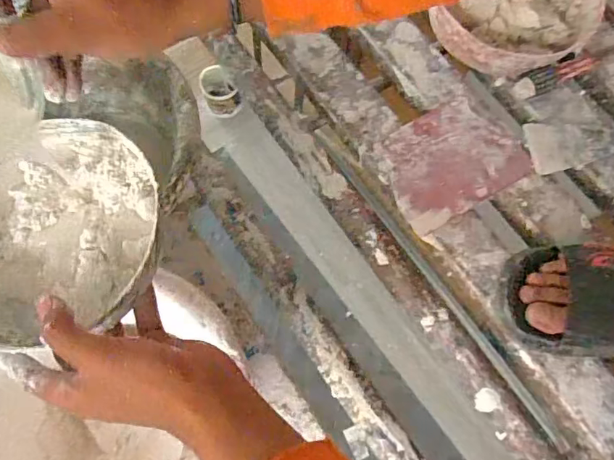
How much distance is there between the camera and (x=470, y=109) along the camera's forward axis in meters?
0.642

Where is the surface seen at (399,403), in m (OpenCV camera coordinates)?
(0.407, 0.774, 2.275)

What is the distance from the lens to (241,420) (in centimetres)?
27.8

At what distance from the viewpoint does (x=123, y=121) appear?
1.981ft

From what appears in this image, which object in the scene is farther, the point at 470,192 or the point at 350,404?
the point at 470,192

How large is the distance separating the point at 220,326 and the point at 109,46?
0.726 feet

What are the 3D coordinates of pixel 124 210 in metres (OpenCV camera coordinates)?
(-0.133, -0.014, 0.358)

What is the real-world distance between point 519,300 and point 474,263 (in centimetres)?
6.3

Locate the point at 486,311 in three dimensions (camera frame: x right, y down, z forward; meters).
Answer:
(0.198, 0.090, 0.571)

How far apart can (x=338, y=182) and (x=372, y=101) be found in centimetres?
11.8

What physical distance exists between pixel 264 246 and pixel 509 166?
12.10 inches

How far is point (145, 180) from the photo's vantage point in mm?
363

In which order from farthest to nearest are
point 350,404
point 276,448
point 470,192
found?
point 470,192, point 350,404, point 276,448

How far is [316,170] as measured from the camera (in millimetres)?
618

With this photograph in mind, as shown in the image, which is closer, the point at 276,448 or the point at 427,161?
the point at 276,448

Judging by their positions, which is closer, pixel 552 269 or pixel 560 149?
pixel 552 269

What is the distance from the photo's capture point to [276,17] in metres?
0.327

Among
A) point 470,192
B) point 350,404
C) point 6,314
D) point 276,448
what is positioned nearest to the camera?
point 276,448

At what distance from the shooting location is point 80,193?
36.2 centimetres

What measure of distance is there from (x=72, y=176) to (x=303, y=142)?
12.36 inches

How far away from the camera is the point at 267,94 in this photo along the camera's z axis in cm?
64.7

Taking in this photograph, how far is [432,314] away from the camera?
57.5 centimetres

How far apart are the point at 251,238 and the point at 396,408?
189.9 cm
